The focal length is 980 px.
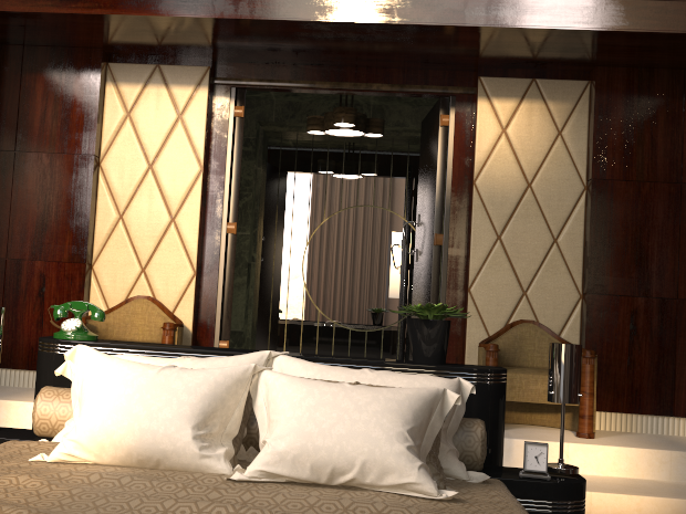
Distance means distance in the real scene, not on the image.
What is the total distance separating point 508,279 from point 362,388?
118 inches

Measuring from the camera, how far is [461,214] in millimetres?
5554

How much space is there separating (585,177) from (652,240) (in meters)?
0.48

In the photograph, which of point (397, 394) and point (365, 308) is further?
point (365, 308)

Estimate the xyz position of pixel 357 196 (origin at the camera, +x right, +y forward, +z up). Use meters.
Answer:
(0.11, 7.37, 0.46)

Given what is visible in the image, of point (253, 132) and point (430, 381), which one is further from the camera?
point (253, 132)

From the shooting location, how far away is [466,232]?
555cm

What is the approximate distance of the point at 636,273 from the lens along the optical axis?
5.29 m

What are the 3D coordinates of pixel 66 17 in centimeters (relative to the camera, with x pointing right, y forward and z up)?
(-139, 482, 121)

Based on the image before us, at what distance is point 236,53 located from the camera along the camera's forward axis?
541cm

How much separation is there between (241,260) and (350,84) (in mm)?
1921

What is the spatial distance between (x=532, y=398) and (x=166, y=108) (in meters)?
2.52

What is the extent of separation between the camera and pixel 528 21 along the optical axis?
4725 millimetres

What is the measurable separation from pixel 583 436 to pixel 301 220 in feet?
10.2

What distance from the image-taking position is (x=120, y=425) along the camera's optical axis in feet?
7.97

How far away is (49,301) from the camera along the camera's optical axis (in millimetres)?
5334

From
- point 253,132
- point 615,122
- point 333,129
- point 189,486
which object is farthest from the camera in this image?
point 253,132

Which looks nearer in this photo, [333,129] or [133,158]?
[133,158]

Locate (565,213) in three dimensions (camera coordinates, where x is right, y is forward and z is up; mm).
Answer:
(1195, 5412, 234)

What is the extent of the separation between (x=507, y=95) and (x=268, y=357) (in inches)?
115

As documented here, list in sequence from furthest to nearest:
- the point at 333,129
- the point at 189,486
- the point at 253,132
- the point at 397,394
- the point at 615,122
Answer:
the point at 253,132, the point at 333,129, the point at 615,122, the point at 397,394, the point at 189,486

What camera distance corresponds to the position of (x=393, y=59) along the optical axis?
5393 mm

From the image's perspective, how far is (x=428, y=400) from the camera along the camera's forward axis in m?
2.56
